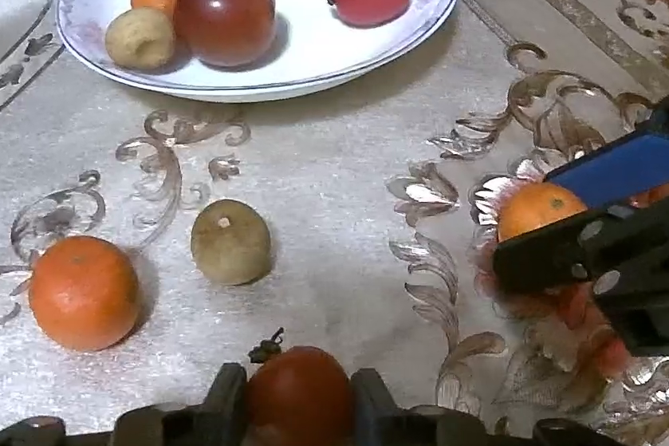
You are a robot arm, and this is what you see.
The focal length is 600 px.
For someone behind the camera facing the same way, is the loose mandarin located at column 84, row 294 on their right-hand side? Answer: no
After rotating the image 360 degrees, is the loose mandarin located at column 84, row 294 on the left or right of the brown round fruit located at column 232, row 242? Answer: left
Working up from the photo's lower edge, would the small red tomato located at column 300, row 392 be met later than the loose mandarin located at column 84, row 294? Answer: no
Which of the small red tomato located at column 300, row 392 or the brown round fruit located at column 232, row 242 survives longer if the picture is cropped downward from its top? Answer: the small red tomato
